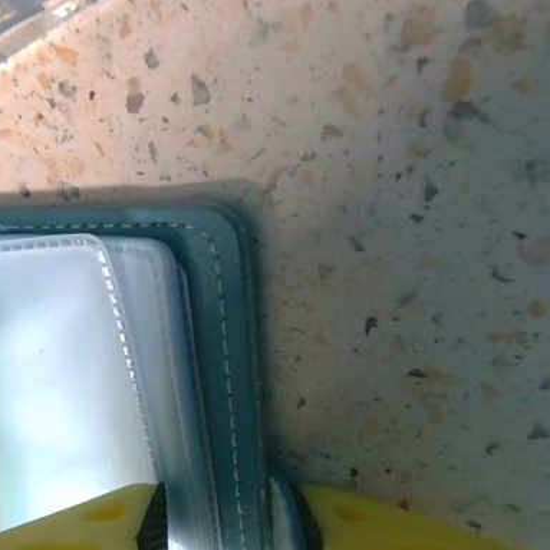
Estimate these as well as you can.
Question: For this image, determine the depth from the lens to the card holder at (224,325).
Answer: 7.9 centimeters.

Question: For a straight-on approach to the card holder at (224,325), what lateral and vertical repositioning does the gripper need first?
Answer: Left: 0.1 centimeters, up: 3.4 centimeters.

